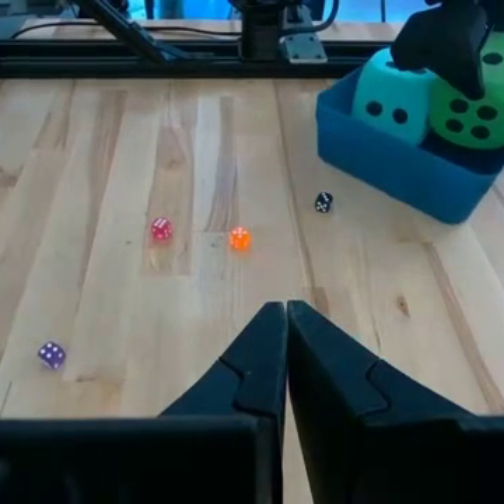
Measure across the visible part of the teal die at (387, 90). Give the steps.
Real span ≈ 7.7 cm
Edges: (360, 77), (429, 111)
Span in the image = √((429 - 360)² + (111 - 77)²) = 77 px
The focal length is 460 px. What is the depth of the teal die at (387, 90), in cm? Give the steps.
Depth = focal length × real span / span in the image = 460 × 7.7 / 77 = 46.0 cm
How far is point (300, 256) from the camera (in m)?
0.399
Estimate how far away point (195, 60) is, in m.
0.594
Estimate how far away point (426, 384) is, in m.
0.323
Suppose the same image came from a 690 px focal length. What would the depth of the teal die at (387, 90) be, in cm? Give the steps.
Depth = focal length × real span / span in the image = 690 × 7.7 / 77 = 69.0 cm
